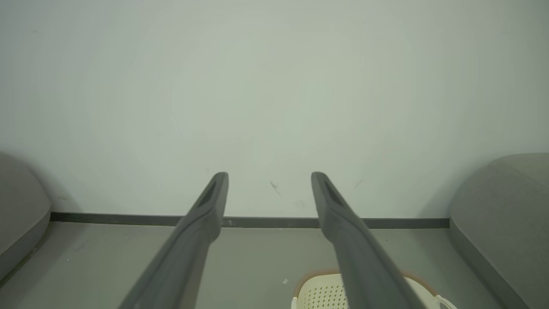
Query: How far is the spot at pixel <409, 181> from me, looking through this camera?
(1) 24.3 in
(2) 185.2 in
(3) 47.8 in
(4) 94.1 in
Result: 1
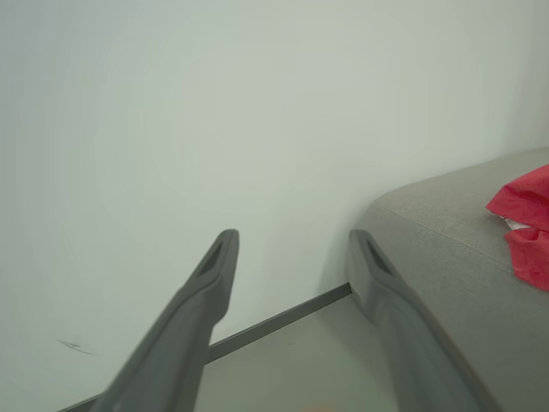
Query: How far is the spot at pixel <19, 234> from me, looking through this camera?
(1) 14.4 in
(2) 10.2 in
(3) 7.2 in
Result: 1
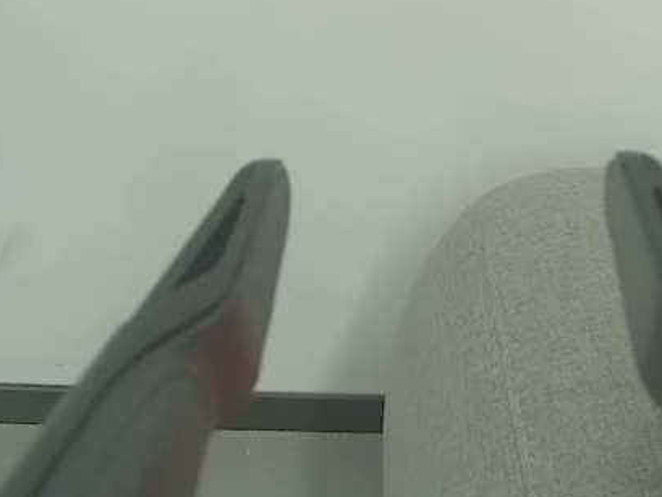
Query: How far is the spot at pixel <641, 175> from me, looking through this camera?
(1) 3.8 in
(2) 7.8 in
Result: 1
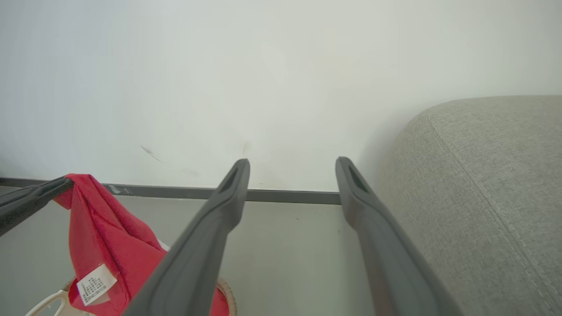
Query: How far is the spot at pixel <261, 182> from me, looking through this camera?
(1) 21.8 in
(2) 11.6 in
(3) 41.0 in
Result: 1
